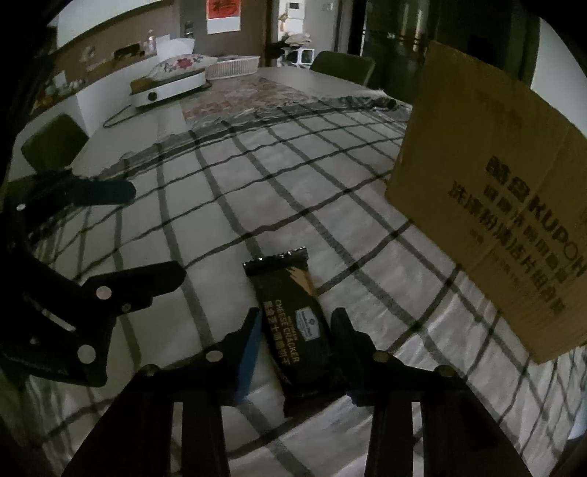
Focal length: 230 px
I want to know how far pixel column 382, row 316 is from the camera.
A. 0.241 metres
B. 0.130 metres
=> B.
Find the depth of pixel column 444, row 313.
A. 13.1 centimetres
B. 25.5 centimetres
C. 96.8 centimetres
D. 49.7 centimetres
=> A.
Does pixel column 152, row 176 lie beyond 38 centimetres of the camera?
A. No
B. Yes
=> A.
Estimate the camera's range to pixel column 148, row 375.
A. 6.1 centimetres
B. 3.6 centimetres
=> A.
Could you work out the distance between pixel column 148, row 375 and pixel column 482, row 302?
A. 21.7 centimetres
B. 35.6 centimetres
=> A.
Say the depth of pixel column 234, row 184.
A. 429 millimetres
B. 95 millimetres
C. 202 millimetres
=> C.
